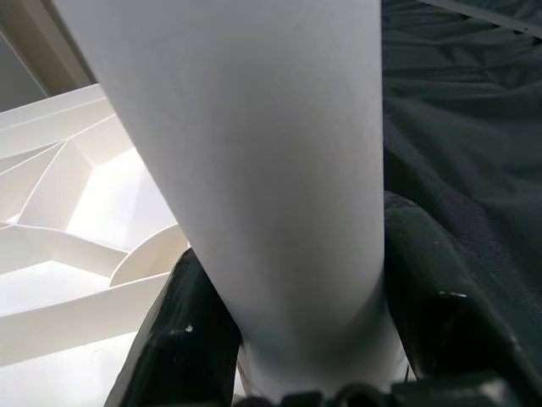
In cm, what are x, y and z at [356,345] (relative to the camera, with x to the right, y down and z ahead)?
(1.7, 2.9, 6.7)

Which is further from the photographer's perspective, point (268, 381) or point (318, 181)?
point (268, 381)

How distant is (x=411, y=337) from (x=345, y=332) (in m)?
0.011

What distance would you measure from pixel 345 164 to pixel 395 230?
0.075 ft

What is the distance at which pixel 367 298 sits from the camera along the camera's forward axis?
0.062m

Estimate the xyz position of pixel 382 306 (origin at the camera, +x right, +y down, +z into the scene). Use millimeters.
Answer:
(22, 21, 67)

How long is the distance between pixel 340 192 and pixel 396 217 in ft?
0.077

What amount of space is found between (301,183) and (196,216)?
1.7cm

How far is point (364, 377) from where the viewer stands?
2.90 inches

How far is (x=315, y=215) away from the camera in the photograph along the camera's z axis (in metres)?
0.051

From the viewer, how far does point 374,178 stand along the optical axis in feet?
0.175

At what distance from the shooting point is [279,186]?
0.050m

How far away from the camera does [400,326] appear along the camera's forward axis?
0.208ft

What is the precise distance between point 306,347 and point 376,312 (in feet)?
0.049

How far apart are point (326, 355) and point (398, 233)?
0.027m

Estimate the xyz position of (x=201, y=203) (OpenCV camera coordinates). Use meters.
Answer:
(-0.011, 0.001, 0.052)

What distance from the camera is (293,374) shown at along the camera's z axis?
71mm

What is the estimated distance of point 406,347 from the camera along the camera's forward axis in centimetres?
6.4

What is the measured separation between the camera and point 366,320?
65 millimetres

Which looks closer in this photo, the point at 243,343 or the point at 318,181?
the point at 318,181
